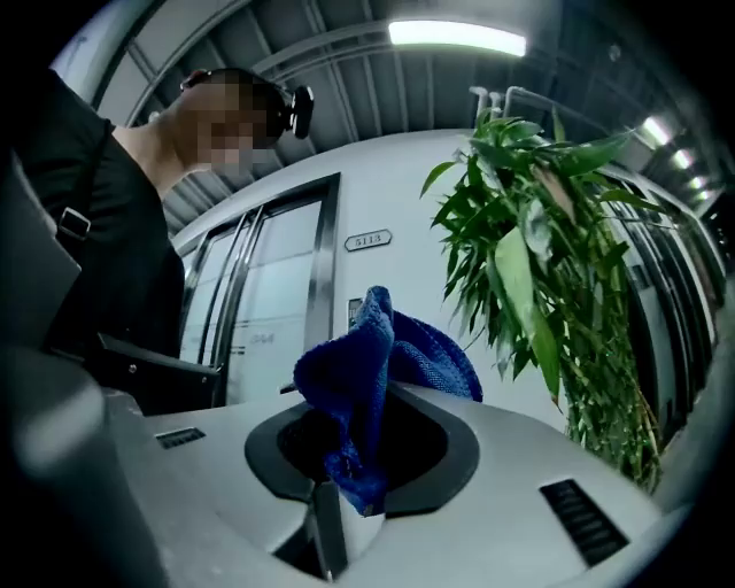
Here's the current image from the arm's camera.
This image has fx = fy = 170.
distance from the cloth at 373,368 to the surface at 277,365 (mm): 969
distance from the surface at 249,363 to the surface at 210,258 (mm): 1422
distance from the surface at 420,162 to the surface at 317,227 (mm): 967
